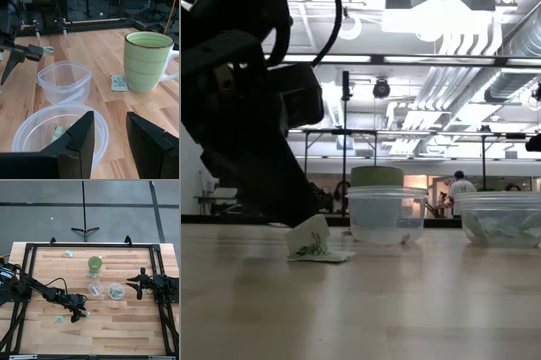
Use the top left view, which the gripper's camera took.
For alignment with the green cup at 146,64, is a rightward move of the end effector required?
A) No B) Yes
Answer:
B
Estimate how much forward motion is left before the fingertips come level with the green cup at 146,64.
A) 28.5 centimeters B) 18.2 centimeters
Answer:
B
